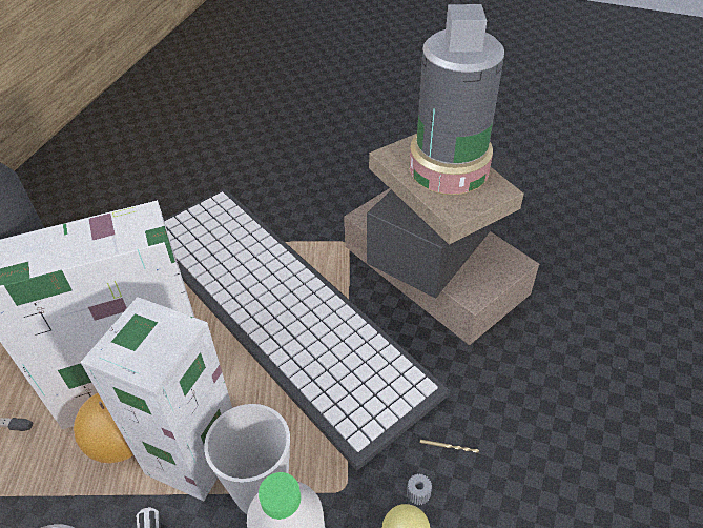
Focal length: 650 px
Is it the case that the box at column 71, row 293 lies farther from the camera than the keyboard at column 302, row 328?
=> No.
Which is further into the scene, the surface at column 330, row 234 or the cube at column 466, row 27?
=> The surface at column 330, row 234.
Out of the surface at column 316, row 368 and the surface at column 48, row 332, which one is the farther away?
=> The surface at column 316, row 368.
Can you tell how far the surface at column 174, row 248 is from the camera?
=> 82.4 cm.
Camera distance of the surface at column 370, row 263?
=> 74.2 cm.
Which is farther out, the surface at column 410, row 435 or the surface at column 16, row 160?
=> The surface at column 16, row 160.
